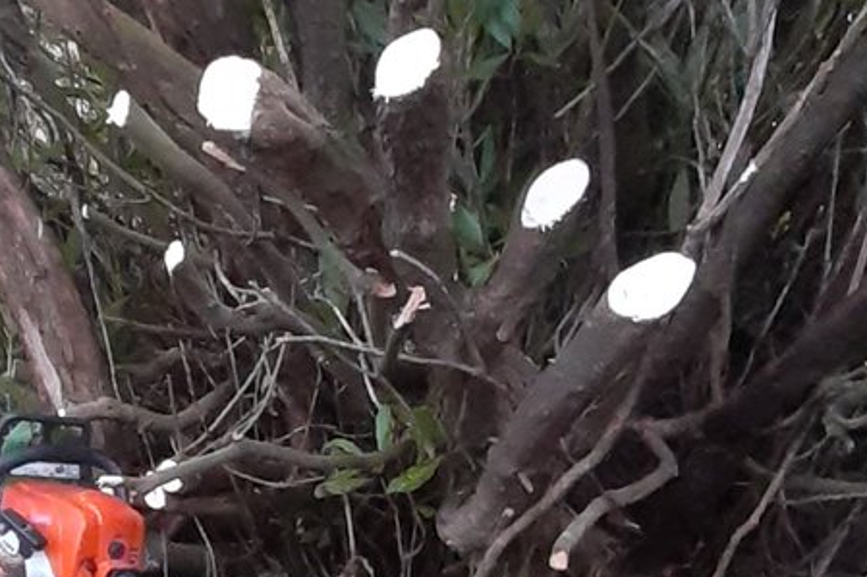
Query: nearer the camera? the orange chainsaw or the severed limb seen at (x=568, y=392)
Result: The severed limb
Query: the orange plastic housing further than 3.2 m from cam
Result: No
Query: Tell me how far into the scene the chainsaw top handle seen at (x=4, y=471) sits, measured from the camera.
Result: 1.82 m
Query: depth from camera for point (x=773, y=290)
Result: 2.05 m
